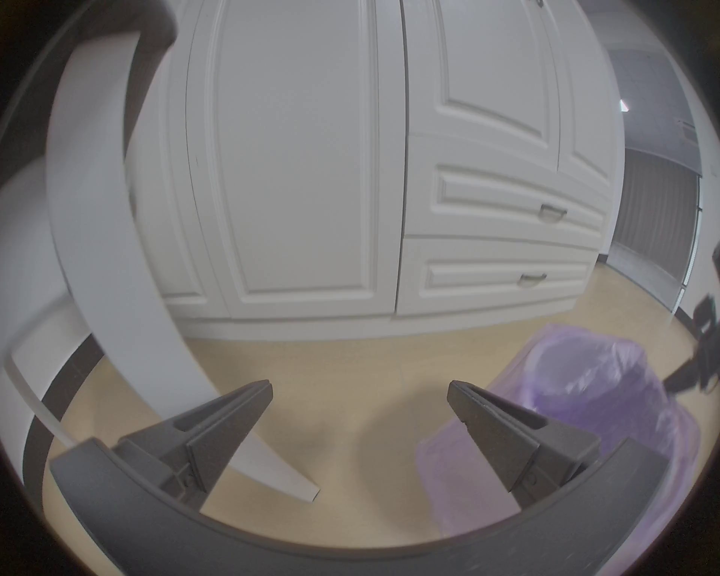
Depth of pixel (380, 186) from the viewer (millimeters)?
around 312 millimeters

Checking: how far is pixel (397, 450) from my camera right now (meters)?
around 0.258 meters

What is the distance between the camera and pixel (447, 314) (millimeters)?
around 475 millimeters

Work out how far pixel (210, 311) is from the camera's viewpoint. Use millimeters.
around 414 millimeters

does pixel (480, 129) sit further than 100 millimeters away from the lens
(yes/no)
yes

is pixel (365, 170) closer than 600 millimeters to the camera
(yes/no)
yes

